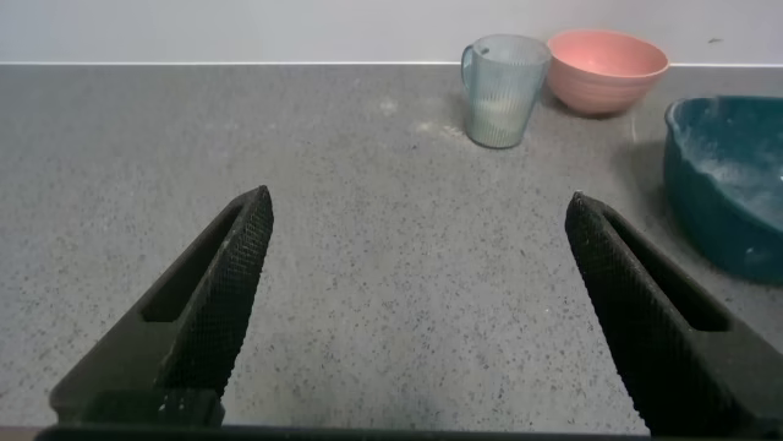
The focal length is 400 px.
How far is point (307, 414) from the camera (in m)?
0.265
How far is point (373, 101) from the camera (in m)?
0.568
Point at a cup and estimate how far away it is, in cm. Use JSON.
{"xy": [507, 108], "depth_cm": 43.4}
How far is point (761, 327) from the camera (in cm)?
30.6
